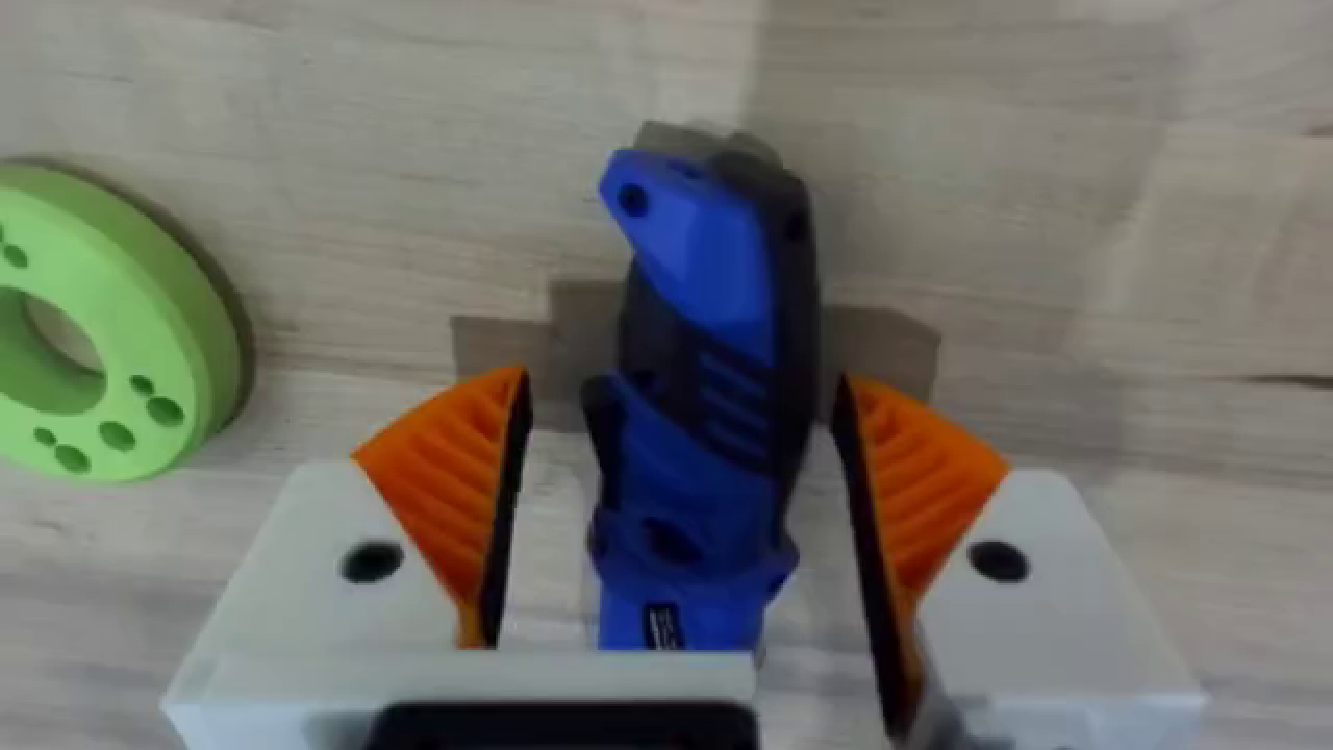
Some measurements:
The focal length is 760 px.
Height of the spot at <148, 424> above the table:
2.1 cm
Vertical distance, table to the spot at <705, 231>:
4.9 cm
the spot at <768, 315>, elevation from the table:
5.0 cm
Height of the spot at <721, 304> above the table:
5.1 cm
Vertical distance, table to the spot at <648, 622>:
5.1 cm
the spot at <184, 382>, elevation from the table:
2.1 cm
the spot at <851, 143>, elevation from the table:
0.0 cm
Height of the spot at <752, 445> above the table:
4.8 cm
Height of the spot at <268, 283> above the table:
0.0 cm
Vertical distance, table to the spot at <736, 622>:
4.5 cm
